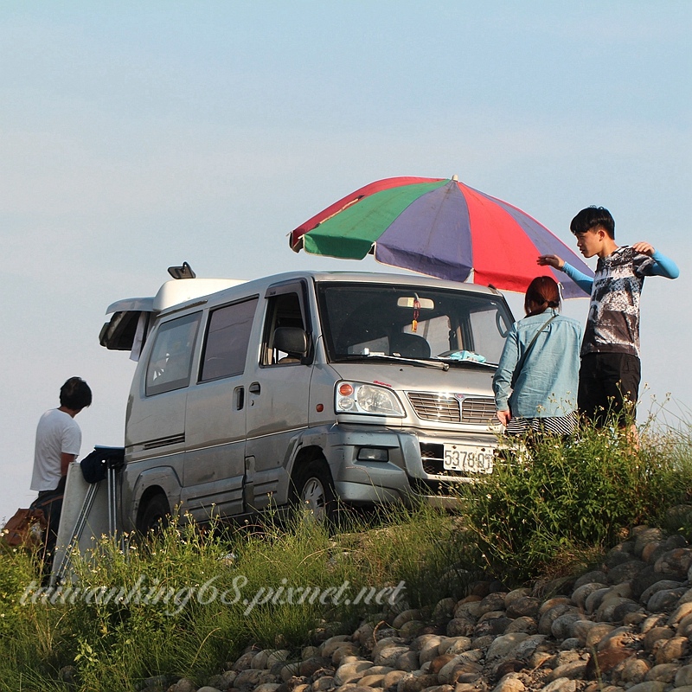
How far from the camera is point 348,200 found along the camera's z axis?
23687 millimetres

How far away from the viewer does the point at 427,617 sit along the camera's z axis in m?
12.7

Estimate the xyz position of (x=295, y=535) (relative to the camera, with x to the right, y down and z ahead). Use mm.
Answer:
(-320, 1194, 15555)

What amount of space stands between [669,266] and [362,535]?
8.02 ft

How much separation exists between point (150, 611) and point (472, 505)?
2.70 metres

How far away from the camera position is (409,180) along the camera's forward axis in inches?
975

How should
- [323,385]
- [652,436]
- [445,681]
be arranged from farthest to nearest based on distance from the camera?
[323,385] > [652,436] > [445,681]

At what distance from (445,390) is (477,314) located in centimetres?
233

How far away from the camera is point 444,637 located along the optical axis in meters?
11.9

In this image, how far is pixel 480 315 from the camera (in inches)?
779

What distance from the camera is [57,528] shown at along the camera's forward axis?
2239cm

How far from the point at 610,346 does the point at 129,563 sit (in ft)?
11.5

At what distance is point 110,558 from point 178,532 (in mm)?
713

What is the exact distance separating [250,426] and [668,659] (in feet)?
30.9

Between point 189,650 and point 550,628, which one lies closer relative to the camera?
point 550,628

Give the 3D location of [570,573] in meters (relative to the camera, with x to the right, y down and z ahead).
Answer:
(1.11, 1.12, 12.12)

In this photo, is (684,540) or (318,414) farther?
(318,414)

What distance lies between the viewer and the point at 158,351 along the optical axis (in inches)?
889

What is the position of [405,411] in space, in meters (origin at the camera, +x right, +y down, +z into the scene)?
(0.41, 0.45, 17.11)

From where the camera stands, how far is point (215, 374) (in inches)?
797

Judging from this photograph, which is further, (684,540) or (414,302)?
(414,302)

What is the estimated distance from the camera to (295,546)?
14.8 meters

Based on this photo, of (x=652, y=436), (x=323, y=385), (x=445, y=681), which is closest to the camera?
(x=445, y=681)
